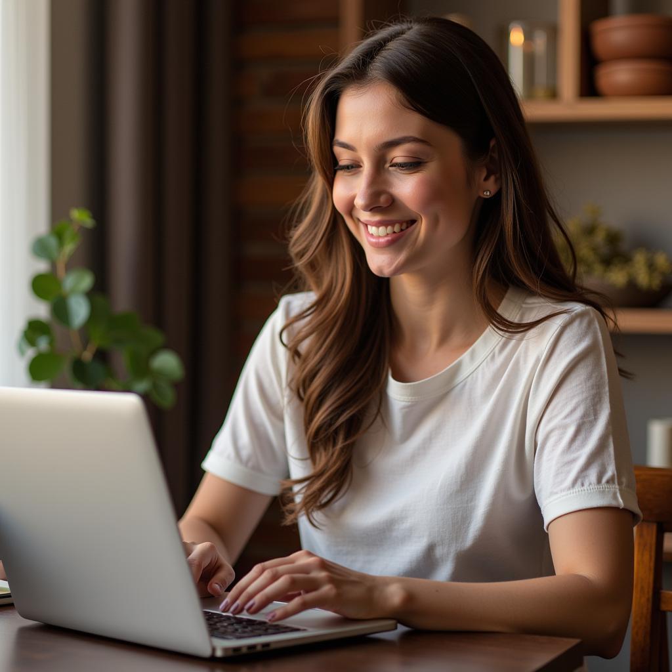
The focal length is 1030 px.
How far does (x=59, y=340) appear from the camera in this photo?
262 cm

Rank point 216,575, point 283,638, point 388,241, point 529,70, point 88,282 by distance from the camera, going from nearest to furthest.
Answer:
1. point 283,638
2. point 216,575
3. point 388,241
4. point 88,282
5. point 529,70

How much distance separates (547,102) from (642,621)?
1703mm

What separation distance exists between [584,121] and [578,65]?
148 millimetres

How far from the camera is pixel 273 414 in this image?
1.70 metres

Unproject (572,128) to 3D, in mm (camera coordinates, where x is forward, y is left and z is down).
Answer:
(2945, -675, -591)

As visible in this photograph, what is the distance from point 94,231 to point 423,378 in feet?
4.94

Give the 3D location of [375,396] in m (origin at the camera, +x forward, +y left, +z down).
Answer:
(1.60, -0.06, 0.09)

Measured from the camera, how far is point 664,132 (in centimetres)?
290

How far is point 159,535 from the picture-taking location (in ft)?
2.98

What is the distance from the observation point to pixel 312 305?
5.58 feet

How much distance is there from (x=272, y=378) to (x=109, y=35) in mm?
1440

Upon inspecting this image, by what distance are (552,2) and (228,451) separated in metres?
1.95

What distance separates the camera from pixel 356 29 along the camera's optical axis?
279 centimetres

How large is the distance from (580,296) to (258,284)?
185cm

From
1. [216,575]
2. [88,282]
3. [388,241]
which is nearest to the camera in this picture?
[216,575]

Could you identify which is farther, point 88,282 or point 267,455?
point 88,282

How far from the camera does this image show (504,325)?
5.01ft

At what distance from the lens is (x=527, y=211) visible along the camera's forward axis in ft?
5.12

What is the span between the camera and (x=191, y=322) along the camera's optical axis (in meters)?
3.10

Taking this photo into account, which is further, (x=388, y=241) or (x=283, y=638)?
(x=388, y=241)

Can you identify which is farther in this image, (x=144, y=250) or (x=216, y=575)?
(x=144, y=250)

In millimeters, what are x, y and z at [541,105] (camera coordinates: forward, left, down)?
(2709, -540, -606)
